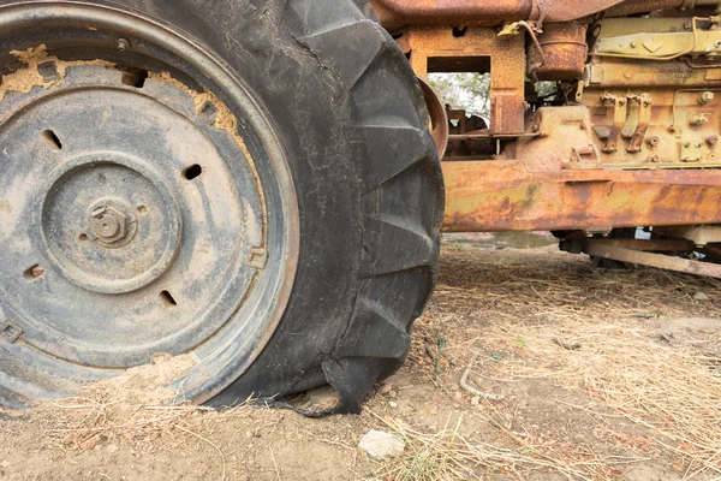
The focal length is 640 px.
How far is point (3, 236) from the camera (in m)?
1.23
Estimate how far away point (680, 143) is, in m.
1.76
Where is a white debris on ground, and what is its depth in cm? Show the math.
Position in the image: (382, 444)
Endpoints: (361, 441), (404, 447)
Apparent size = √((404 - 361)² + (447 - 441)²) = 43 px
Physical size ≈ 7.7 cm
Depth = focal length · physical size / apparent size = 640 · 7.7 / 43 = 114.6 cm
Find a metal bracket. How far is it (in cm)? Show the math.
Position in the image: (617, 122)
Endpoints: (612, 153), (619, 96)
Apparent size = √((619 - 612)² + (153 - 96)²) = 57 px
Physical size ≈ 15.2 cm
Depth = focal length · physical size / apparent size = 640 · 15.2 / 57 = 170.7 cm
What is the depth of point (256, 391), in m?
1.18
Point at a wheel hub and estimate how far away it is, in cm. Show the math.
Position in the image: (109, 223)
Endpoints: (53, 173), (165, 271)
Apparent size = √((165 - 53)² + (271 - 173)²) = 149 px
Physical size ≈ 28.4 cm
Depth = focal length · physical size / apparent size = 640 · 28.4 / 149 = 122.0 cm
